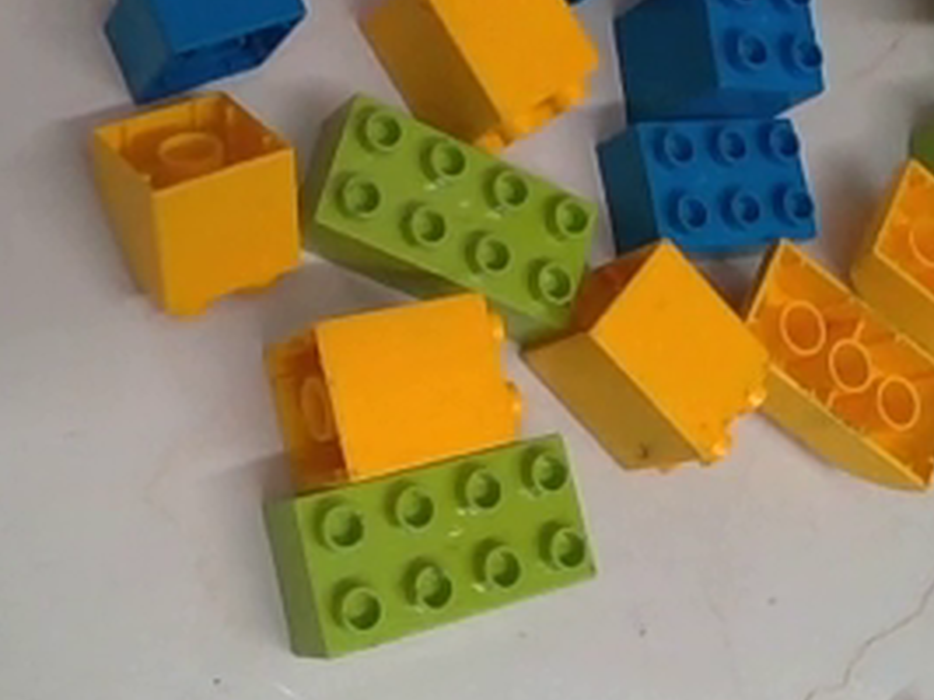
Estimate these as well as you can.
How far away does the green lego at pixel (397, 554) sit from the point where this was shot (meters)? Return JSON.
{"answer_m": 0.273}
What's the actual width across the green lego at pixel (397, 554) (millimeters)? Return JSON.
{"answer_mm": 30}
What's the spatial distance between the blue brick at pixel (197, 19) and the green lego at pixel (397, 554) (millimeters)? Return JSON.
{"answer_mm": 113}
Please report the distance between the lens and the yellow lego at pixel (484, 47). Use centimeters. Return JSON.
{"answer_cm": 30.2}
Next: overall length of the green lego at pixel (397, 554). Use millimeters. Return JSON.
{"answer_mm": 65}
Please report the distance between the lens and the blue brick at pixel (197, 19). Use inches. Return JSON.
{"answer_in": 10.8}
